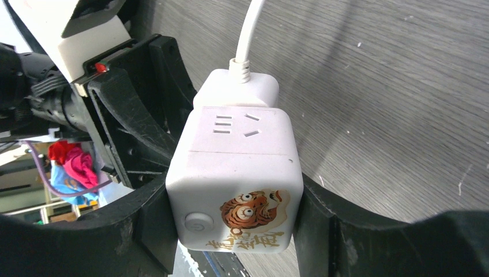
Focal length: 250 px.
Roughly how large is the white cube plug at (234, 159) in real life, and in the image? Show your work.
Physical span ≈ 7.2 cm
Edge pixels: (234, 107), (234, 251)
Span in pixels = 251 - 107 = 144 px
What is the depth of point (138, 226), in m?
0.08
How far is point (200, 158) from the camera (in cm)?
10.3
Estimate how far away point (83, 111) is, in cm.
16.4
